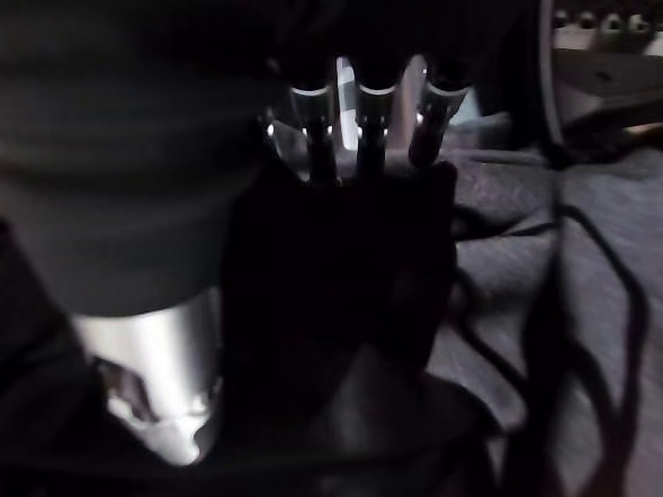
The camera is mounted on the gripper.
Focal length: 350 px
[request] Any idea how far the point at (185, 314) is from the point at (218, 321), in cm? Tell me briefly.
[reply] 1.4cm
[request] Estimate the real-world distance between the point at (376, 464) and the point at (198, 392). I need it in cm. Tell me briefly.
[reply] 6.2cm
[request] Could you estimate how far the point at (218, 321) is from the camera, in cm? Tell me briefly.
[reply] Depth: 9.0cm.
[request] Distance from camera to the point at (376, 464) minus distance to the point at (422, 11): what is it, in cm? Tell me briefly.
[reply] 4.6cm farther.
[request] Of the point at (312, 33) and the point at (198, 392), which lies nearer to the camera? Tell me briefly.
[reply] The point at (312, 33) is in front.
